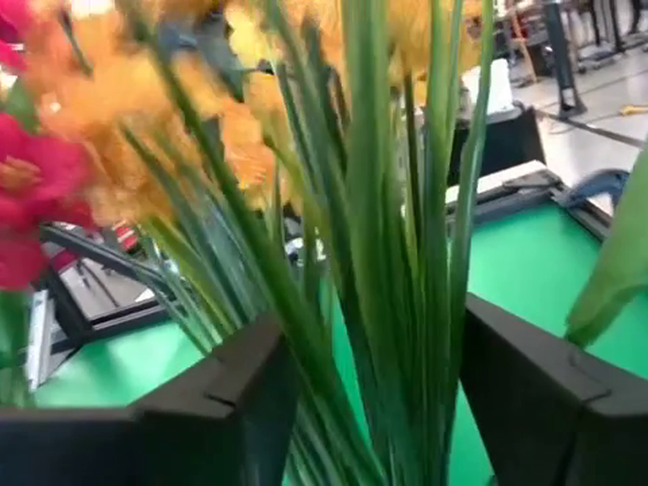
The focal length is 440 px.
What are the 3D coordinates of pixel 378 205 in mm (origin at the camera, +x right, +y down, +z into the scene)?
(10, -7, 82)

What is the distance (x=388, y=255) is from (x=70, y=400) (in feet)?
2.04

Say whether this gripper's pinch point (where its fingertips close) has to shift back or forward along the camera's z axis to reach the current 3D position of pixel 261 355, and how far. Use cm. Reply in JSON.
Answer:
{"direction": "back", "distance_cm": 3.9}

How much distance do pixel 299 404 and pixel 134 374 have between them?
54.2cm

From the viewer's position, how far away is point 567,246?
0.43 metres

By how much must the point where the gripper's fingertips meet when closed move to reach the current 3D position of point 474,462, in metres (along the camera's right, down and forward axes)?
(0.078, 0.112, 0.147)

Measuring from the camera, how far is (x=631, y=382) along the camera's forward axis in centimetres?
6.1

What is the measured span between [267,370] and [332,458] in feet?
0.14

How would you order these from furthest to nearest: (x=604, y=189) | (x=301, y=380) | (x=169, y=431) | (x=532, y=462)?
1. (x=604, y=189)
2. (x=301, y=380)
3. (x=532, y=462)
4. (x=169, y=431)

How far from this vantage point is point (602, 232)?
0.41m

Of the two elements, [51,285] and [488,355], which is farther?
[51,285]

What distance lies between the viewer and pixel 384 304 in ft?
0.28

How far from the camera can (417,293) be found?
0.09 metres

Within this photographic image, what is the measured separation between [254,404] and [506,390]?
0.148 feet

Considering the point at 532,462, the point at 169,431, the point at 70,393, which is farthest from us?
the point at 70,393

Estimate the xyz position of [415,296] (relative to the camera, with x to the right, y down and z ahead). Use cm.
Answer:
(1.8, 1.1, 8.7)

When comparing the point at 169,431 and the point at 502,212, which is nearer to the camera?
the point at 169,431

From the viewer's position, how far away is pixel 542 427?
2.63 inches

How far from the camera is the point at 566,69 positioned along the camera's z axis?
435.7 centimetres

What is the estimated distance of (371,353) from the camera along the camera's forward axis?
0.285ft

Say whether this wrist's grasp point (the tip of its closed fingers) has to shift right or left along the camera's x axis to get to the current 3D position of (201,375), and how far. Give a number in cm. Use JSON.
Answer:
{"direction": "left", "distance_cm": 3.0}

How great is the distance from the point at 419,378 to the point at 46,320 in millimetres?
731

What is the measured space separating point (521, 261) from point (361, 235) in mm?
406

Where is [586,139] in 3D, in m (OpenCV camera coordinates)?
(2.105, -0.828, 3.435)

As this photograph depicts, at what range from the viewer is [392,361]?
8.7cm

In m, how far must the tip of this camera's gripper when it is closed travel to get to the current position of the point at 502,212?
0.49
